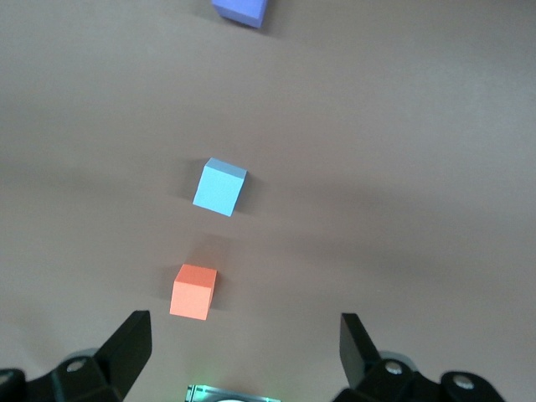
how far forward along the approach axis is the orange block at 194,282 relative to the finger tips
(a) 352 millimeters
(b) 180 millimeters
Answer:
a
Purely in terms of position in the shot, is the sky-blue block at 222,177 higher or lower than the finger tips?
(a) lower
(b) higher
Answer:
b
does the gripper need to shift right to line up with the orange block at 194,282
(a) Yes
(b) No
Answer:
b
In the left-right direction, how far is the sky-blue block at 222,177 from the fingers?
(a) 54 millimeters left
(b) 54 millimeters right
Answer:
a
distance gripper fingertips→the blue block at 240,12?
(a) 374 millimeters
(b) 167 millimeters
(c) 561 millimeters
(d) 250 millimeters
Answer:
a
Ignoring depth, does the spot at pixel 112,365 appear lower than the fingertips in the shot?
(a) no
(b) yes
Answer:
b
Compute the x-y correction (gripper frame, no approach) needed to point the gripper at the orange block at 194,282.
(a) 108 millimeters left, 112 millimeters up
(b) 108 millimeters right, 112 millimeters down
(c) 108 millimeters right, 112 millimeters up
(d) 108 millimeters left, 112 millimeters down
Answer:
d
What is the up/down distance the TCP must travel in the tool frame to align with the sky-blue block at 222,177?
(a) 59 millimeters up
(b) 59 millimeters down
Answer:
a
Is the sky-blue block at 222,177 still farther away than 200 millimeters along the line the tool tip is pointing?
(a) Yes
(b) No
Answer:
a
